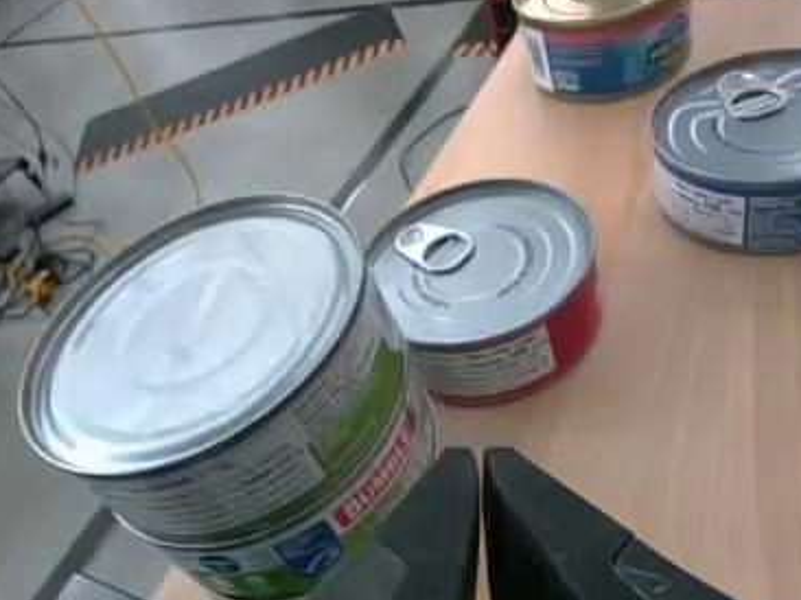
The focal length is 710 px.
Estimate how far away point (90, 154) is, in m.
2.860
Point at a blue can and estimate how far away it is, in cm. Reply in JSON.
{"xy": [782, 150], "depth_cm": 23.8}
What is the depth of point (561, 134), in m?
0.335
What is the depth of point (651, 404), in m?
0.223
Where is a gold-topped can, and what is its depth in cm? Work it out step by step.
Location: (600, 18)
Opposite edges: (521, 27), (688, 27)
Span in pixels = 688 - 521 = 167 px
True span: about 7.6 cm
Depth = focal length * true span / span in pixels = 710 * 7.6 / 167 = 32.3 cm
